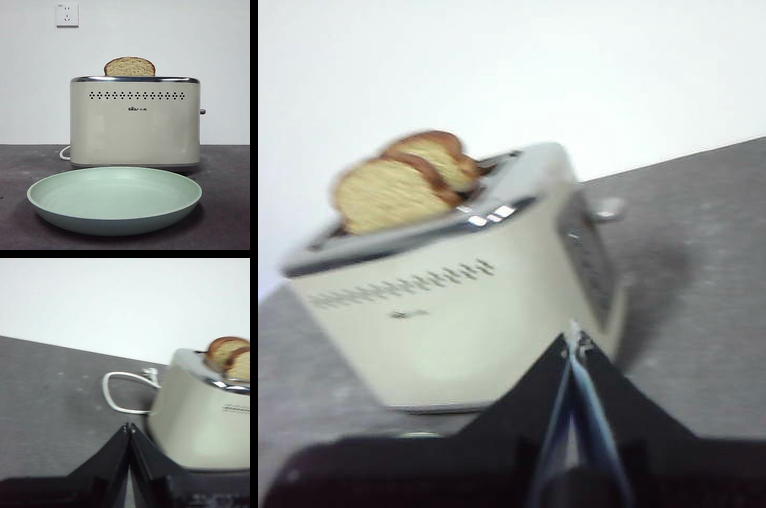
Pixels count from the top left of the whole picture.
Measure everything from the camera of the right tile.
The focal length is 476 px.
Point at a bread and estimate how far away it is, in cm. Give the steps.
Pixel: (385, 196)
Edge pixels: (335, 205), (441, 177)
Apparent size = sqrt((441 - 335)**2 + (205 - 177)**2) = 110 px
Physical size ~ 8.9 cm
Depth = focal length * physical size / apparent size = 476 * 8.9 / 110 = 38.5 cm
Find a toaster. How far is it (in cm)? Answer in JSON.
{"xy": [460, 319], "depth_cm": 35.2}
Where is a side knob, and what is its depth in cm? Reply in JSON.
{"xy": [606, 209], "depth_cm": 39.2}
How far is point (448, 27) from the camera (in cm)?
71.2
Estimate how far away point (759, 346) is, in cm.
37.2
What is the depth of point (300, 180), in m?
0.911
